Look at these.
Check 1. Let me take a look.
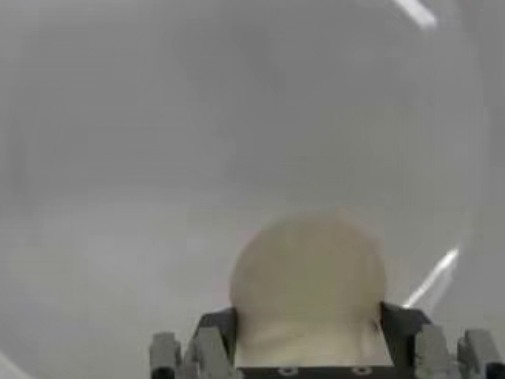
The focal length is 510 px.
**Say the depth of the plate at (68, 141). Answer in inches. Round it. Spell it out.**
eleven inches

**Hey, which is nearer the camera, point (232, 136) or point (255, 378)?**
point (255, 378)

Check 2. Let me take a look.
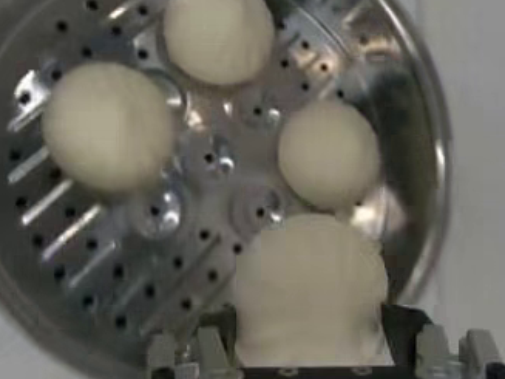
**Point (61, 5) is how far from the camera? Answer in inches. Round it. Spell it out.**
thirteen inches

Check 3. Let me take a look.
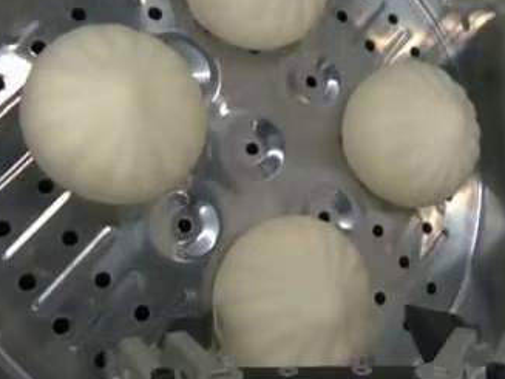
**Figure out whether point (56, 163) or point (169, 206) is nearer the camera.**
point (56, 163)

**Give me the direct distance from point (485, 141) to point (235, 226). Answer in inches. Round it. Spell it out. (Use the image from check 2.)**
twelve inches

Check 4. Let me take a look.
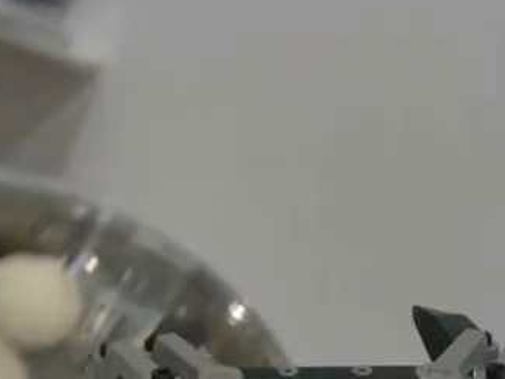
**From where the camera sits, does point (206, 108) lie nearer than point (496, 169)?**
no

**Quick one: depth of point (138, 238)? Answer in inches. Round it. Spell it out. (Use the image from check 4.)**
eighteen inches

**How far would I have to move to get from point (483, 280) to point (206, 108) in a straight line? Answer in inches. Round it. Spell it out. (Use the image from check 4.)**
eighteen inches

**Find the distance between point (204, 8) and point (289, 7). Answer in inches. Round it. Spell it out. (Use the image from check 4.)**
seven inches

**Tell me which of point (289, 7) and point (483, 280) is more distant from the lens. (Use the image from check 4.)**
point (289, 7)

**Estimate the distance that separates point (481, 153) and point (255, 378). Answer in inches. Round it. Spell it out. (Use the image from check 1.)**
nine inches

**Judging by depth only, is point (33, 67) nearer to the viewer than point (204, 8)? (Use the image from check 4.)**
no

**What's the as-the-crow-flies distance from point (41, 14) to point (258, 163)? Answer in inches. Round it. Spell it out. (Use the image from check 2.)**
seven inches

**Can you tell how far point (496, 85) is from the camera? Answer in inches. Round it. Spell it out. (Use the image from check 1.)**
thirteen inches

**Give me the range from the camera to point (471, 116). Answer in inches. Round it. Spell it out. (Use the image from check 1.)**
twelve inches

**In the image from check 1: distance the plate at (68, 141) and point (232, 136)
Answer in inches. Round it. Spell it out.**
three inches

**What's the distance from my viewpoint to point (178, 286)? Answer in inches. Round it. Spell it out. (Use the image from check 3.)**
nine inches

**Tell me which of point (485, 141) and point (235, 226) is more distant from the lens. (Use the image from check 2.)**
point (485, 141)

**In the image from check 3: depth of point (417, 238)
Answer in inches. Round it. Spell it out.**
eleven inches

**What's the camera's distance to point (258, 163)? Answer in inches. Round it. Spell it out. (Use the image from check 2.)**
fourteen inches

